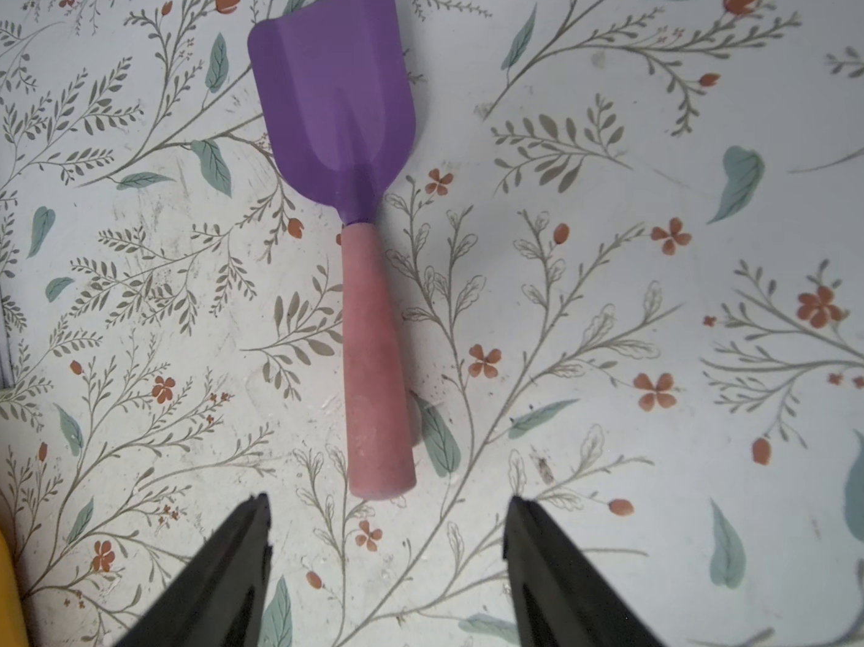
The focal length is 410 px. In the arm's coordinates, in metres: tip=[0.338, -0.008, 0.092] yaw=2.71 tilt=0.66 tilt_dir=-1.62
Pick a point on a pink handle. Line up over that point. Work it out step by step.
Pink handle: pixel (375, 388)
Going straight down, the gripper lands at: (450, 446)
Gap right in the image ≈ -0.024 m
Gap up in the image ≈ 0.023 m
Image right, in the arm's axes = (cos(yaw), sin(yaw)) = (cos(2.71), sin(2.71)) = (-0.908, 0.418)
Image up, in the arm's axes = (-sin(yaw), cos(yaw)) = (-0.418, -0.908)
Move = gap right × image right + gap up × image up = -0.024 × (-0.908, 0.418) + 0.023 × (-0.418, -0.908) = (0.012, -0.031) m
Target = tip + move = (0.338, -0.008) + (0.012, -0.031) = (0.350, -0.039) m
Length of the move = √(0.012² + (-0.031)²) = 0.033 m
Lined up before moving (within 0.02 m)? 0.033 ≥ 0.02, so no
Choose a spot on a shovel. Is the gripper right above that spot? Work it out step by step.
Shovel: pixel (326, 54)
Going straight down, the gripper lands at: (450, 446)
Gap right in the image ≈ -0.052 m
Gap up in the image ≈ 0.162 m
Image right, in the arm's axes = (cos(yaw), sin(yaw)) = (cos(2.71), sin(2.71)) = (-0.908, 0.418)
Image up, in the arm's axes = (-sin(yaw), cos(yaw)) = (-0.418, -0.908)
Move = gap right × image right + gap up × image up = -0.052 × (-0.908, 0.418) + 0.162 × (-0.418, -0.908) = (-0.020, -0.169) m
Target = tip + move = (0.338, -0.008) + (-0.020, -0.169) = (0.318, -0.177) m
Length of the move = √((-0.020)² + (-0.169)²) = 0.170 m
Lined up (within 0.02 m)? 0.170 ≥ 0.02, so no
